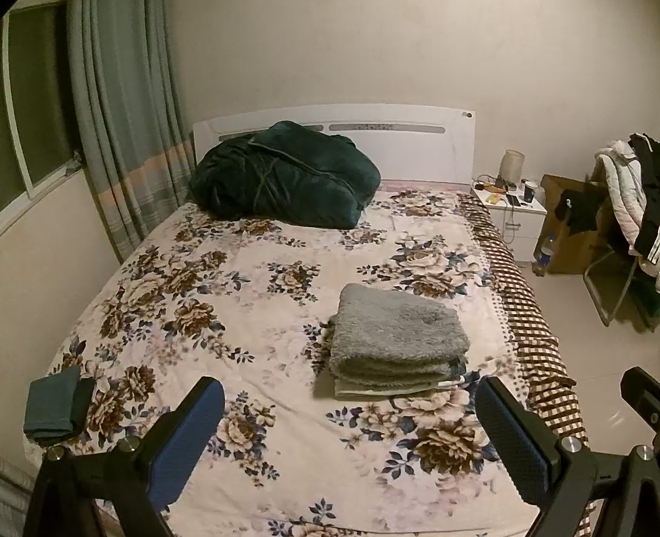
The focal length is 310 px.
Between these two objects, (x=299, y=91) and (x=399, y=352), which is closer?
(x=399, y=352)

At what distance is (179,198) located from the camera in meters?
2.088

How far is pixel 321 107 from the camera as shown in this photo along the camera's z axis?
72.71 inches

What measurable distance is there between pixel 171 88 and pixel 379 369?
2277mm

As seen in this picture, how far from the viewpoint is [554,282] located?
180.0 centimetres

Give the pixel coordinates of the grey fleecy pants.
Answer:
(396, 340)

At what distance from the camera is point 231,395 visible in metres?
0.648

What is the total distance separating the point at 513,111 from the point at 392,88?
0.837 meters

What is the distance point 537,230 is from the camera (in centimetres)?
170.6

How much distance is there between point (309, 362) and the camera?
718 mm

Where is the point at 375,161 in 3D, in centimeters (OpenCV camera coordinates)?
(30.1, -73.1, 196.9)

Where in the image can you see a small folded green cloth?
[54, 407]

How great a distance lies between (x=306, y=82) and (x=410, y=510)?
2.163 m

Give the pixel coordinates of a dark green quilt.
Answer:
(286,175)

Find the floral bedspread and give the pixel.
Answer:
(256, 310)

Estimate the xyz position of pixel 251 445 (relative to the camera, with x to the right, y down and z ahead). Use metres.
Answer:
(-0.169, 0.367, 0.544)

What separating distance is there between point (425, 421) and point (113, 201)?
1.925 meters

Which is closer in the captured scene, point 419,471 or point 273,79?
point 419,471

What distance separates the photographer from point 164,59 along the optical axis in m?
1.507

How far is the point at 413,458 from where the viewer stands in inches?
19.64
